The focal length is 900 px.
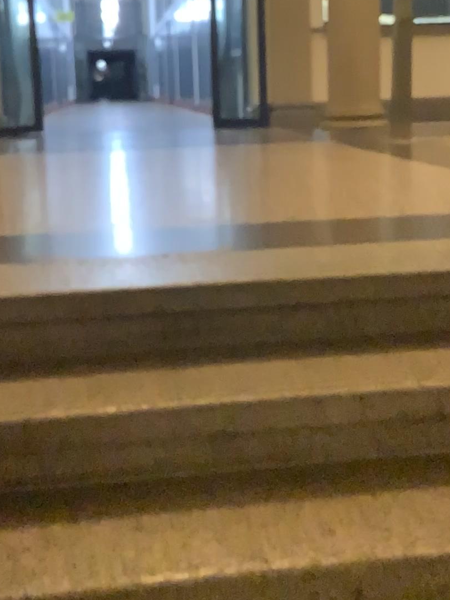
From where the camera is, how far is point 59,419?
5.54ft

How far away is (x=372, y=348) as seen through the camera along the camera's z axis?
1.97 meters

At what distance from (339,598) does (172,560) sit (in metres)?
0.27

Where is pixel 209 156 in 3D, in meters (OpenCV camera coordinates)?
(-0.07, -0.71, 4.43)

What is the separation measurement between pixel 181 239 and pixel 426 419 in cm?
88

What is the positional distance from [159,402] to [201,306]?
0.36 m

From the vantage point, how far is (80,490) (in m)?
1.69

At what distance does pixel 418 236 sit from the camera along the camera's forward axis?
2312 millimetres

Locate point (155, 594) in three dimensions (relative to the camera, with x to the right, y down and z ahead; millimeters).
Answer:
(-105, 445, 1425)

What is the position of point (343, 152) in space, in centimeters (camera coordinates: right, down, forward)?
(59, -73, 441)

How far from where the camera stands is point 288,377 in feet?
5.84

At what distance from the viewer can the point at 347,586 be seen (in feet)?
4.82

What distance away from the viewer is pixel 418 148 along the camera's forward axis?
4414mm

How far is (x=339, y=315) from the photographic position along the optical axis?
2061 millimetres

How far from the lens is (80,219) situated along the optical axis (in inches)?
110

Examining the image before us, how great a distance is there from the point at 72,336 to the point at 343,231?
0.81 meters
